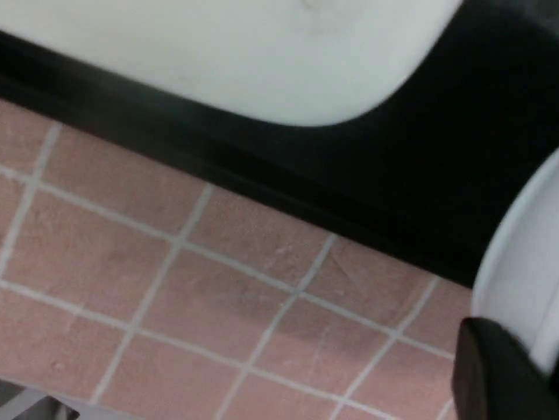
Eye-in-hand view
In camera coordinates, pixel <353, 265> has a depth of 21.2 cm.
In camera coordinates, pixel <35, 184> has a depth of 17.9 cm.
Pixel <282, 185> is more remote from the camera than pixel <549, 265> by 10.0 cm.
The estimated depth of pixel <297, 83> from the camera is 17.4 cm.
